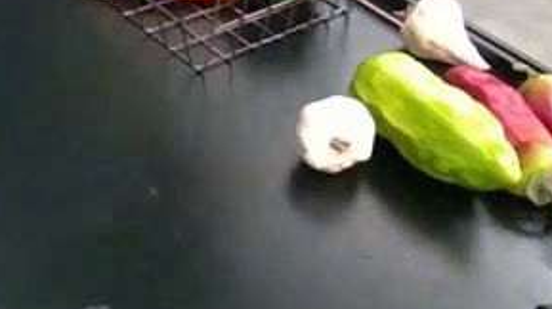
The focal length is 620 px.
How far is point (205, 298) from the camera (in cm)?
30.6
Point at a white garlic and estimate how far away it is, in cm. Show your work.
Position in the image: (335, 130)
Endpoints: (302, 144), (374, 122)
Span in pixels = √((374 − 302)² + (144 − 122)²) = 75 px
True span ≈ 4.3 cm
Distance from the camera = focal length × true span ÷ span in pixels = 620 × 4.3 ÷ 75 = 35.5 cm
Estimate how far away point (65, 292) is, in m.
0.30
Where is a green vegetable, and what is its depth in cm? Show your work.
Position in the image: (442, 128)
Endpoints: (355, 71), (515, 182)
Span in pixels = √((515 − 355)² + (182 − 71)²) = 195 px
True span ≈ 12.0 cm
Distance from the camera = focal length × true span ÷ span in pixels = 620 × 12.0 ÷ 195 = 38.2 cm
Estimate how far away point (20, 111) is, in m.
0.38
